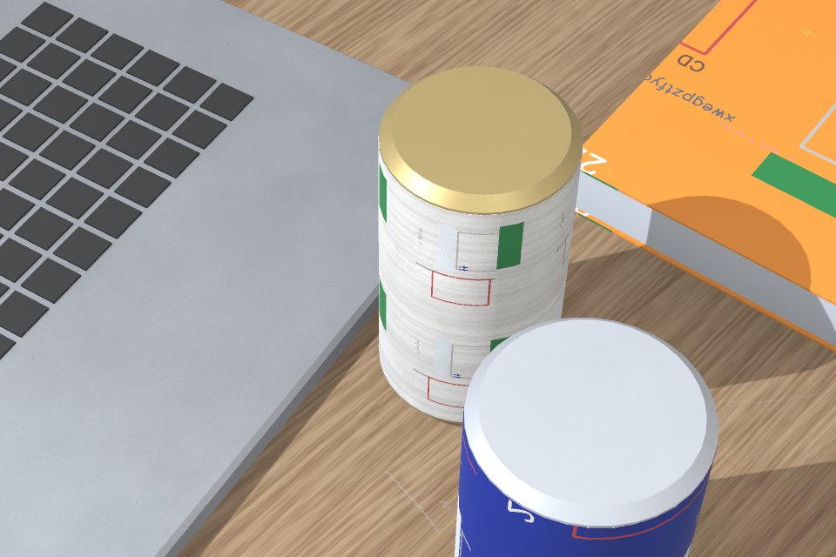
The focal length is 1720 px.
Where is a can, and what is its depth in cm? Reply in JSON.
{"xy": [470, 225], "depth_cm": 53.9}
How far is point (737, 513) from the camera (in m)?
0.604
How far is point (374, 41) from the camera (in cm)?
75.8
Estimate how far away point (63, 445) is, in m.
0.604
